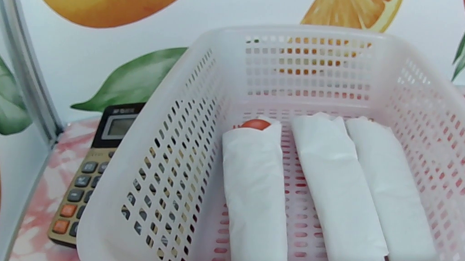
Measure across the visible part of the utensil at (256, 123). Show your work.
Physical size ≈ 2.5 cm
Edge pixels: (244, 122), (269, 126)
Size in pixels = √((269 - 244)² + (126 - 122)²) = 25 px
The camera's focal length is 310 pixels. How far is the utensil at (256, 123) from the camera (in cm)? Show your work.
Distance = focal length · physical size / size in pixels = 310 · 2.5 / 25 = 31.0 cm
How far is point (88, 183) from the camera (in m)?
0.290
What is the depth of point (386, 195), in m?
0.235
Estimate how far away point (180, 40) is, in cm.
40.7
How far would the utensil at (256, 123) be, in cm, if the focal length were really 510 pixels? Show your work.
Distance = focal length · physical size / size in pixels = 510 · 2.5 / 25 = 51.0 cm
